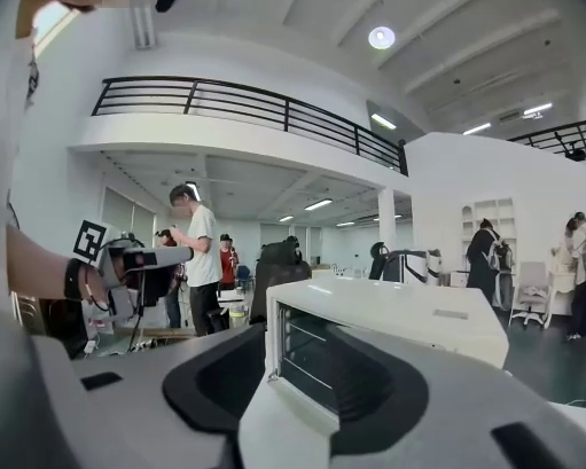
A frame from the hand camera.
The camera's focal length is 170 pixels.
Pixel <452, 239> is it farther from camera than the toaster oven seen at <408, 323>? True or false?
true
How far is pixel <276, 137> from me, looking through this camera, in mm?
I'd estimate 2376 mm.
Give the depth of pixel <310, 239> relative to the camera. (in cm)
Looks like 726.4 cm.
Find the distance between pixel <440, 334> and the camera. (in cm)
Around 14.3 cm.
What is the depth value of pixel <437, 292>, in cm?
28.0 cm, roughly.
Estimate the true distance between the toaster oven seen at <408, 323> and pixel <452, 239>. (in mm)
I get 3784 mm.
